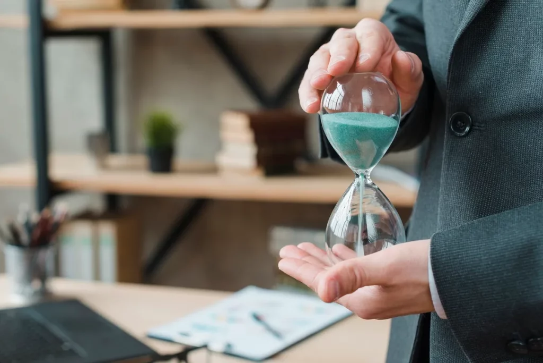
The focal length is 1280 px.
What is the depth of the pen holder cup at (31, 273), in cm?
196.4
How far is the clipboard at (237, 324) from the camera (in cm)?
182.9
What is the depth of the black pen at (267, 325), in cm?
181.4
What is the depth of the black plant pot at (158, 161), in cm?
242.5
